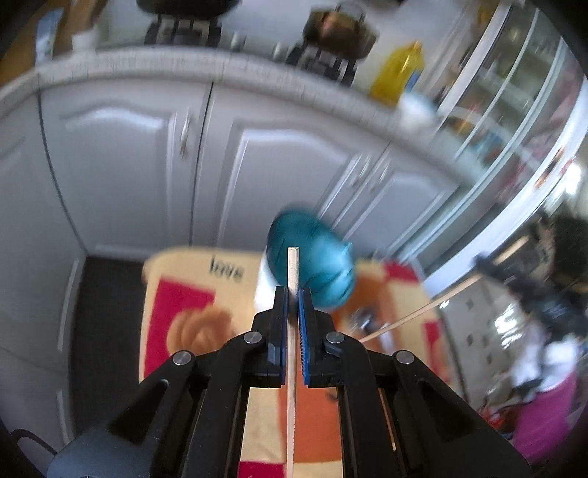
- What's the distance between pixel (254,260) and pixel (178,188) (cm)?
= 31.5
- how far away is pixel (128,148) from the camera in this shot
[cm]
= 39.3
- How far back from pixel (238,117) is pixel (373,91) along the optical axis (cm)?
= 42.9
- What's the distance from my viewpoint to pixel (397,116) (cm)?
= 52.6
- how far pixel (238,117) from pixel (373,91)
[cm]
= 79.3
